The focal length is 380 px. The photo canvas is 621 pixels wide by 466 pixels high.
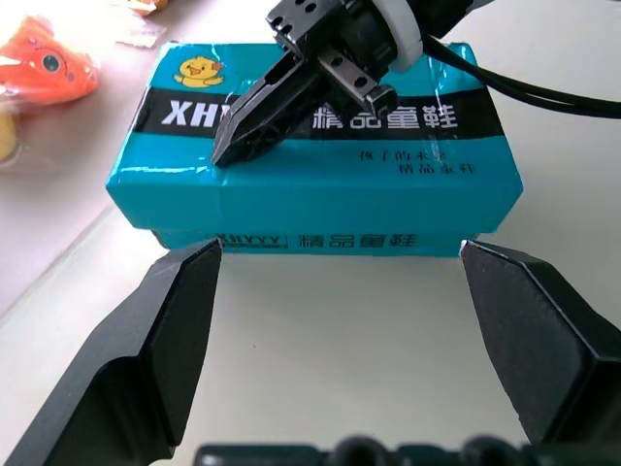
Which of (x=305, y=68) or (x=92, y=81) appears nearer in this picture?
(x=305, y=68)

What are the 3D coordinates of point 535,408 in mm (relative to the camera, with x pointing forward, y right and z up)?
(72, 43, -33)

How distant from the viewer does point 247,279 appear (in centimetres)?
25.4

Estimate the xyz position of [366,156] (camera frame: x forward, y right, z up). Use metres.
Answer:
(0.209, 0.030, 0.042)

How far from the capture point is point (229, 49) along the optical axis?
266 mm

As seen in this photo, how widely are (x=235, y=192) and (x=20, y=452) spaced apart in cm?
16.4

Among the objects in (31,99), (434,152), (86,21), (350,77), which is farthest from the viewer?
(86,21)

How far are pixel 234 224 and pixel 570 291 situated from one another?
0.615 feet

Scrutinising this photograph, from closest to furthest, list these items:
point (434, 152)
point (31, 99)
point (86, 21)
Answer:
point (434, 152)
point (31, 99)
point (86, 21)

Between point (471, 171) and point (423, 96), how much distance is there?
63mm

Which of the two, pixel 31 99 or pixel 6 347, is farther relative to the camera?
pixel 31 99

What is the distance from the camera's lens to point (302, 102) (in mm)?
192

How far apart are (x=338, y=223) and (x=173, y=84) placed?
0.142 meters

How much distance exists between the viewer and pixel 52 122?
34.2 cm

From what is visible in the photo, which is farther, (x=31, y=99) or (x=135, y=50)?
(x=135, y=50)

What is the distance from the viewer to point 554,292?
70 mm

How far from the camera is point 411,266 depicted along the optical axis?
25.3cm

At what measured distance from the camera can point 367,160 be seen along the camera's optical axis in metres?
0.207

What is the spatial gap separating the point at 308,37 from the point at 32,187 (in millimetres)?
267

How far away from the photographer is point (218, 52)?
10.42 inches

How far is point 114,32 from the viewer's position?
395 mm

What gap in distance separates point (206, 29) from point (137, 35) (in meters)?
0.073

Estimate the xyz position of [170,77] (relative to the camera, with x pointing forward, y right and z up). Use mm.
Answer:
(252, -94, 105)
